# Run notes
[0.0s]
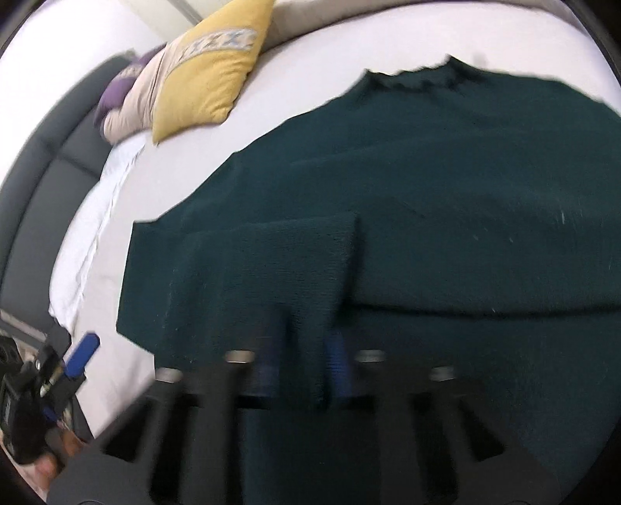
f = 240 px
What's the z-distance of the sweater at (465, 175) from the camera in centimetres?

9.5cm

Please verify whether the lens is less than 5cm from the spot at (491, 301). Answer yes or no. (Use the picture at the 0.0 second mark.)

no

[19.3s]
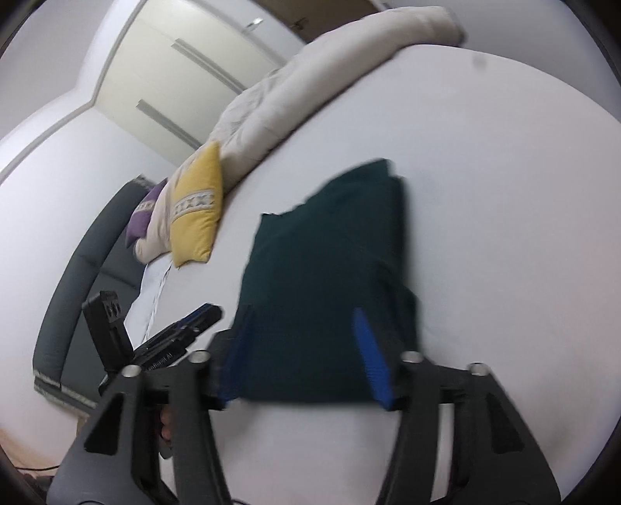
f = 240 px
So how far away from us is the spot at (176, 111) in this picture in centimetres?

203.1cm

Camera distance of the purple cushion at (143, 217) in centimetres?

125.6cm

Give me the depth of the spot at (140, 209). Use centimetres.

127.0cm

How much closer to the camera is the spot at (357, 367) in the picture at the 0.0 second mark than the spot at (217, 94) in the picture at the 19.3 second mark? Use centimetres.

185.8cm

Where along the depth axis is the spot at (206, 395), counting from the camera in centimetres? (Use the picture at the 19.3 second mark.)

6.0cm

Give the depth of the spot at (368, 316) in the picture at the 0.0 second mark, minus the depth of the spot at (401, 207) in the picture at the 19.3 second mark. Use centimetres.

-11.9cm

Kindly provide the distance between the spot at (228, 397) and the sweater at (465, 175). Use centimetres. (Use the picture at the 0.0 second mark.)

13.8cm

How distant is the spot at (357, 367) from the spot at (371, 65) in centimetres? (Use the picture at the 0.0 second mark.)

30.5cm

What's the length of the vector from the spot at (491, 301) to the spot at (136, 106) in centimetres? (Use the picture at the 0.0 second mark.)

121.9cm

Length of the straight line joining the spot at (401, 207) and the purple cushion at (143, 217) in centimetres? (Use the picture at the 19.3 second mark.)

150.0cm

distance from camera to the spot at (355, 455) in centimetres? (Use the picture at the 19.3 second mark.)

12.7cm

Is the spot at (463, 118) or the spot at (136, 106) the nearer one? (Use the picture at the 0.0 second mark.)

the spot at (463, 118)

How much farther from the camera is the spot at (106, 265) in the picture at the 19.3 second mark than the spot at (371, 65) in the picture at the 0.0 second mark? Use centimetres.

111.4cm

